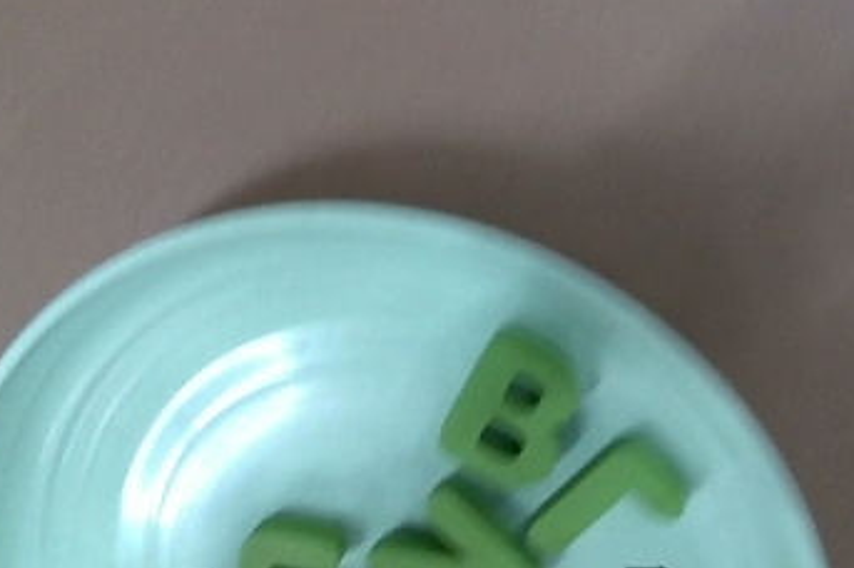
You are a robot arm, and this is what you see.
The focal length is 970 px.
**Question:** Compared to 4.7 cm, is the green letter @ column 511, row 412 wider?
Options: Yes | No
**Answer:** No

**Question:** Between the green letter @ column 511, row 412 and the green plate @ column 334, row 312, how far is it?
Options: 4.6 cm | 7.1 cm
**Answer:** 4.6 cm

